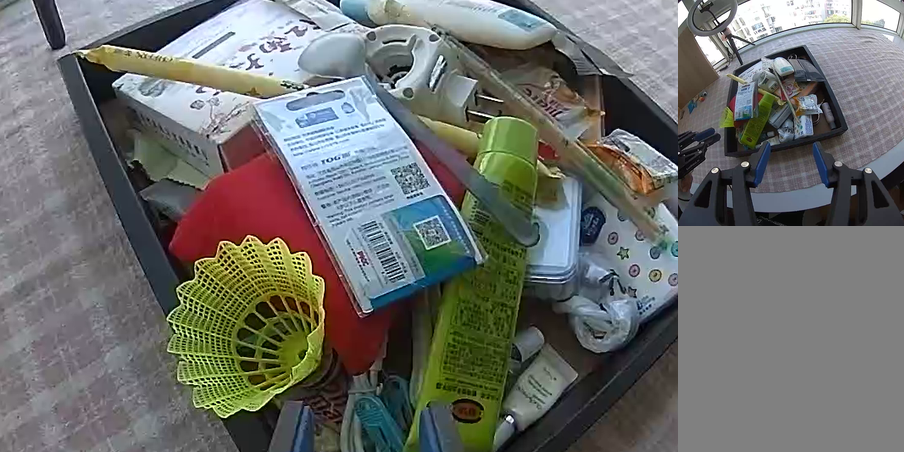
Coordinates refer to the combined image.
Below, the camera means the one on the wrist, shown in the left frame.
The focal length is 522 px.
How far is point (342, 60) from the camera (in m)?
0.246
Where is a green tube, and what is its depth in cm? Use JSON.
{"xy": [487, 299], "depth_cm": 21.2}
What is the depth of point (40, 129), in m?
0.303
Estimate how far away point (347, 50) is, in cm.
24.7
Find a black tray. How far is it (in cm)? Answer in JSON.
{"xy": [130, 223], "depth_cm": 21.9}
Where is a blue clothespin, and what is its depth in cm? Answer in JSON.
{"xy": [393, 439], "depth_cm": 20.0}
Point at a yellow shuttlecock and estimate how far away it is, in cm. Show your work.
Location: (249, 338)
Opposite edges: (246, 238), (246, 411)
Span in the image = 411 - 238 = 173 px
Actual span ≈ 6.1 cm
Distance from the camera = focal length * actual span / span in the image = 522 * 6.1 / 173 = 18.4 cm
